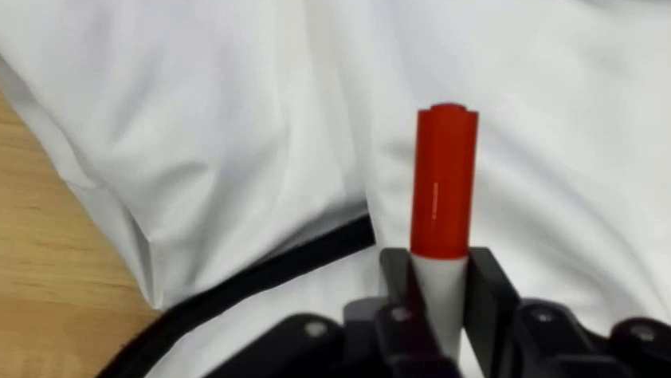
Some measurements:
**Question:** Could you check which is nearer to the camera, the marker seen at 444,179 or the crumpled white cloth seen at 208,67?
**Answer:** marker

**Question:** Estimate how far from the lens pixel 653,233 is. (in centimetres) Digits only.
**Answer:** 26.4

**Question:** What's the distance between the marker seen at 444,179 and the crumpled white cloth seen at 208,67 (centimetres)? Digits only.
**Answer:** 13.7

